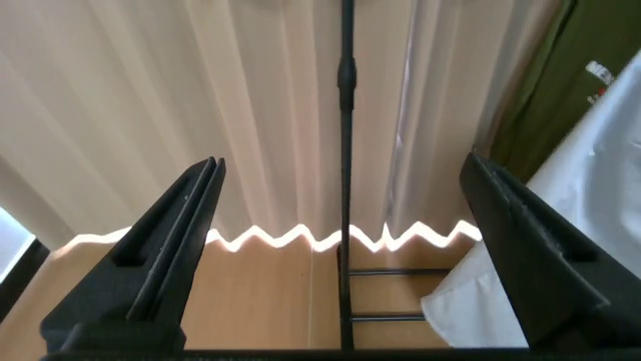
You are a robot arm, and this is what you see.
Operator: Find the depth of the spot at pixel 335,224.
Robot: roughly 125.6 centimeters
Operator: What's the camera depth reading for the spot at pixel 448,123?
Robot: roughly 91.8 centimeters
Operator: So how far away from us is the spot at pixel 23,21 in this picture?
Robot: roughly 70.1 centimeters
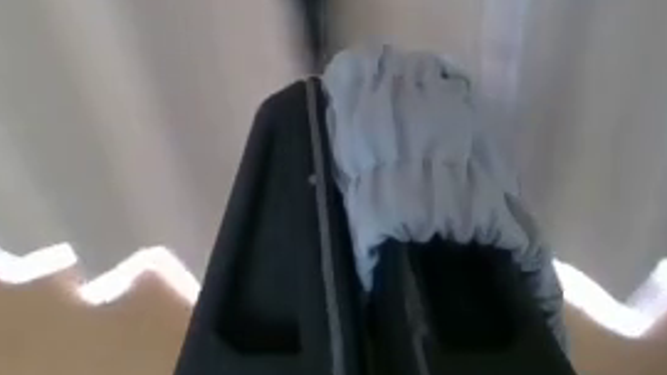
Operator: Find the depth of the spot at pixel 221,141.
Robot: roughly 106.5 centimeters
Operator: What's the camera depth reading for the spot at pixel 643,203?
Robot: roughly 106.5 centimeters
Operator: So how far away from us is the spot at pixel 11,344 in this picture?
Robot: roughly 131.1 centimeters
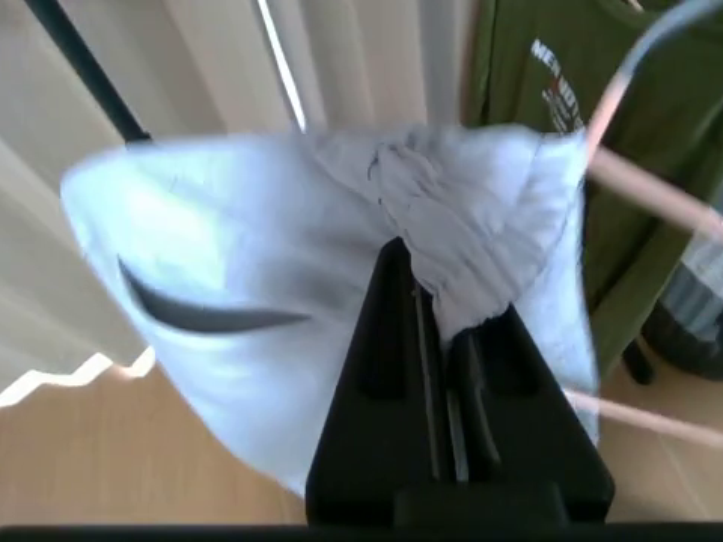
Operator: Find the depth of the spot at pixel 646,414.
Robot: roughly 104.5 centimeters
Operator: What's the camera depth reading for the spot at pixel 158,459?
Robot: roughly 120.9 centimeters
Operator: So how far away from us is the spot at pixel 598,68 in this picture?
Robot: roughly 52.2 centimeters
